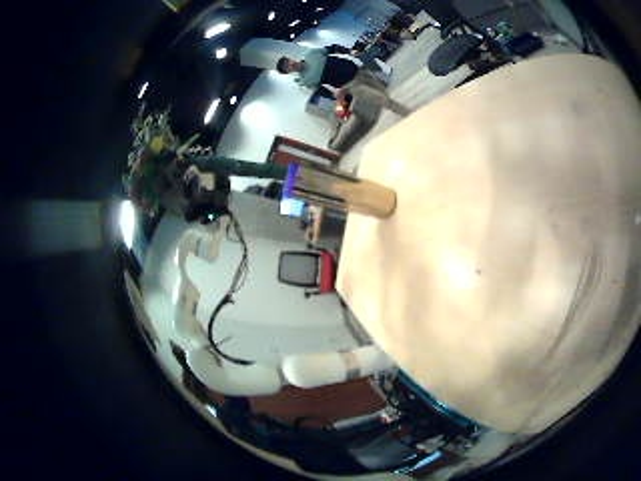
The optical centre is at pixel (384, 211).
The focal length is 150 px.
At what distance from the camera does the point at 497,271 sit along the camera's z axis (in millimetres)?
191

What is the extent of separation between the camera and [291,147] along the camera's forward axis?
3.21 meters

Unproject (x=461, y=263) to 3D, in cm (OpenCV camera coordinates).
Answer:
(14.0, 9.4, 24.7)

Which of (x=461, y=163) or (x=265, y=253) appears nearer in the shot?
(x=461, y=163)

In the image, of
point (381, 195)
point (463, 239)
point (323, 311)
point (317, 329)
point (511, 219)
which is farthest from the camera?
point (323, 311)

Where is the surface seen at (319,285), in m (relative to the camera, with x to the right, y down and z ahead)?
(-0.823, 0.928, 1.682)

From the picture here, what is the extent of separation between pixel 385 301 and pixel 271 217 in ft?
7.78

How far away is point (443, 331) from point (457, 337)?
0.03 meters

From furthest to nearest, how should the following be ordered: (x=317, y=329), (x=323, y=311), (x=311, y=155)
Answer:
(x=311, y=155)
(x=323, y=311)
(x=317, y=329)

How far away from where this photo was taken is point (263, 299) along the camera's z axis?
141.0 centimetres

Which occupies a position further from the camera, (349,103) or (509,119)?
(349,103)

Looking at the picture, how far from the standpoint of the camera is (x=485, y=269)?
20.8 centimetres

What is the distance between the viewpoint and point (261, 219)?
188.4 centimetres

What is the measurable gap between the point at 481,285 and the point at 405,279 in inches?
7.31

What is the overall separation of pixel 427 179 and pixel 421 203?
6.2 centimetres

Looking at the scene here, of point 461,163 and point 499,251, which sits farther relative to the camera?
point 461,163

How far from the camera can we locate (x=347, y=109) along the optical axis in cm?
246.0

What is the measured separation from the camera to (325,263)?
162.2cm

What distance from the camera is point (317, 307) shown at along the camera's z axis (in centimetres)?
182.3

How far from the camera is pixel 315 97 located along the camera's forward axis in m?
3.10

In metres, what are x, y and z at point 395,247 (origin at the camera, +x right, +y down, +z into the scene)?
(0.029, 0.098, 0.406)

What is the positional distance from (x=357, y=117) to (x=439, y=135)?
2.66m

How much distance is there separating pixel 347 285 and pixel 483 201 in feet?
1.98
